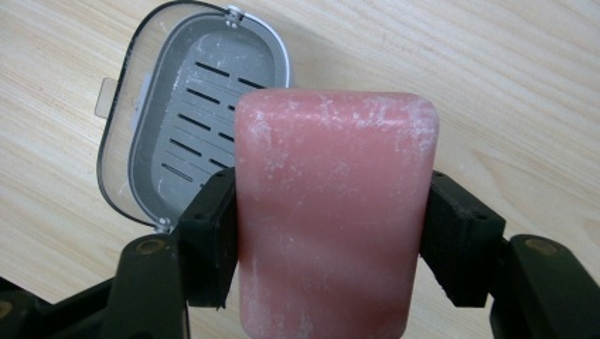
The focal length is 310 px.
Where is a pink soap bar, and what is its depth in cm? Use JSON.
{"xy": [336, 147], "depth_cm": 6.6}
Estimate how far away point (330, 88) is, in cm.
20.5
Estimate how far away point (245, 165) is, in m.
0.070
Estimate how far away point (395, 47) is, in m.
0.198
